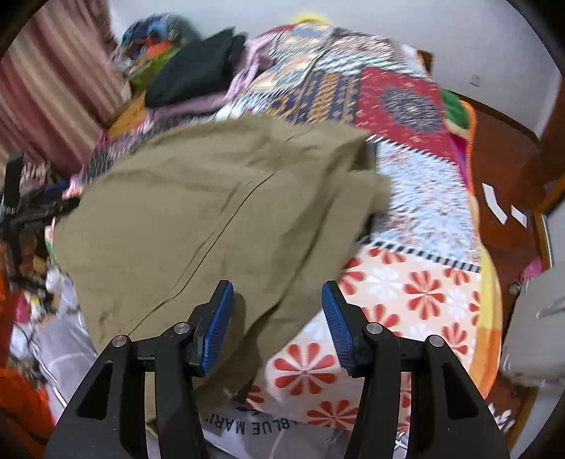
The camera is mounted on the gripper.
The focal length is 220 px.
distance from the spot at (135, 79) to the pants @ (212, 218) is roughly 193.6 centimetres
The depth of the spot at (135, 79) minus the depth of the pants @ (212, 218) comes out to 100.2 centimetres.
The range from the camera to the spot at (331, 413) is 11.6 centimetres.
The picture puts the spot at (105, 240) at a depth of 15.5 centimetres.
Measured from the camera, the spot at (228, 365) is 11.5 centimetres away.
